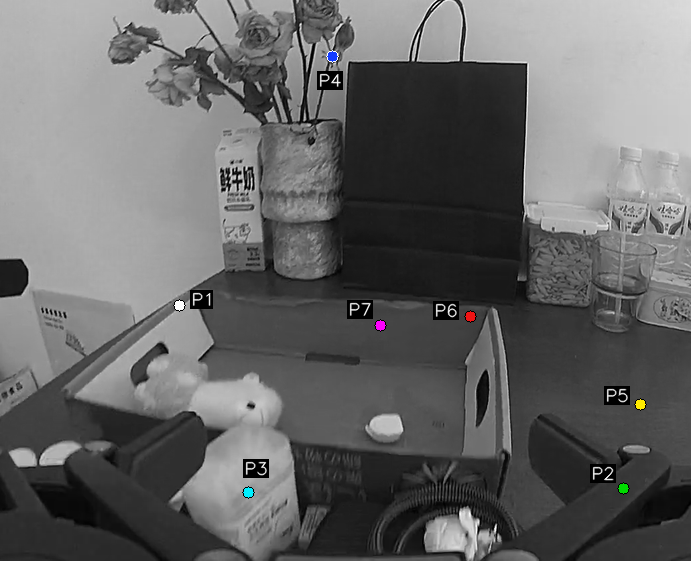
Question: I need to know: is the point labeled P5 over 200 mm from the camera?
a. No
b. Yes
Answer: b.

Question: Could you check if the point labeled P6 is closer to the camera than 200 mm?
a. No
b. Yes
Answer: a.

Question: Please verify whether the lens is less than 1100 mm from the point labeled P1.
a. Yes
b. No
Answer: a.

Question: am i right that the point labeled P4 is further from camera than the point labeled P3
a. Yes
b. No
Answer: a.

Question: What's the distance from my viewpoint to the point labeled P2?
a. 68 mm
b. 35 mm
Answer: a.

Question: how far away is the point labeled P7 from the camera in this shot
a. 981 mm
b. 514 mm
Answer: b.

